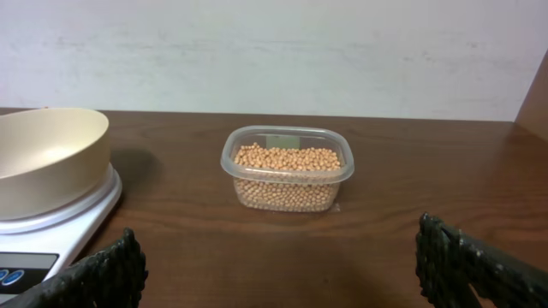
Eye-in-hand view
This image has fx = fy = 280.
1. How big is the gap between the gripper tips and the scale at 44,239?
Roughly 301 millimetres.
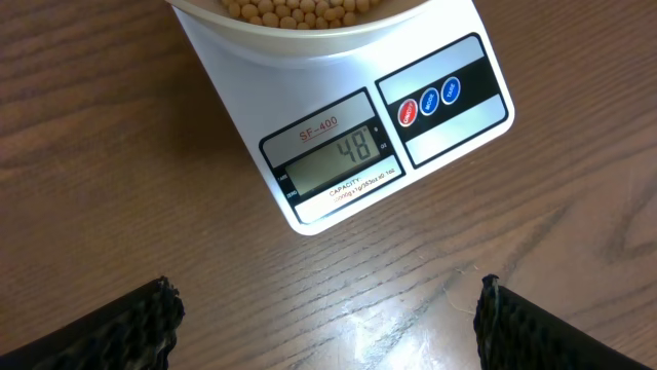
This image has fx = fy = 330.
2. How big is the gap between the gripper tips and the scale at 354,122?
Roughly 117 millimetres.
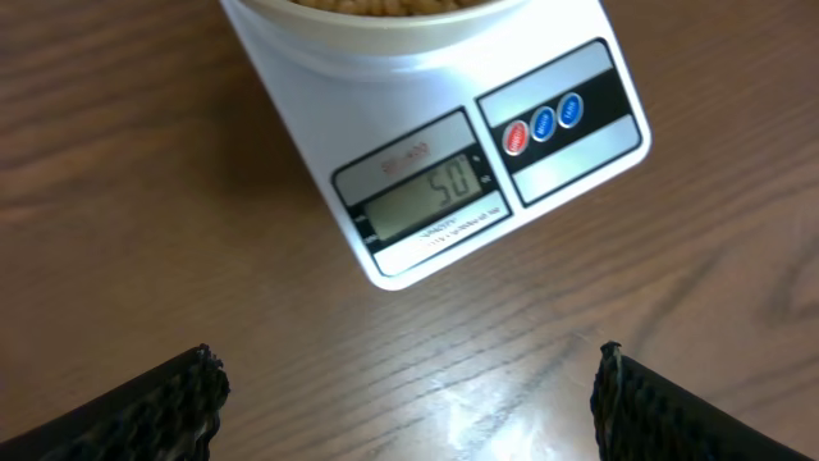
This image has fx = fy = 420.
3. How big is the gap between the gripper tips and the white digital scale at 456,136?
Roughly 120 millimetres.
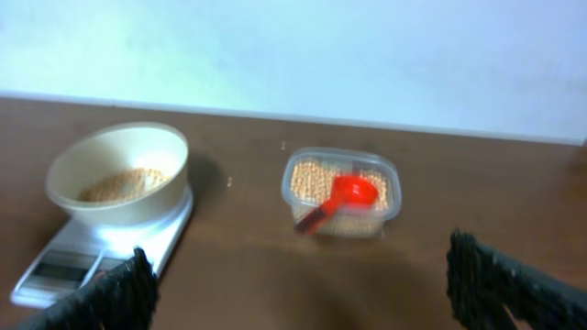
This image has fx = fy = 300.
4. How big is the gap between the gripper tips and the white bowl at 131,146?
Roughly 432 millimetres.
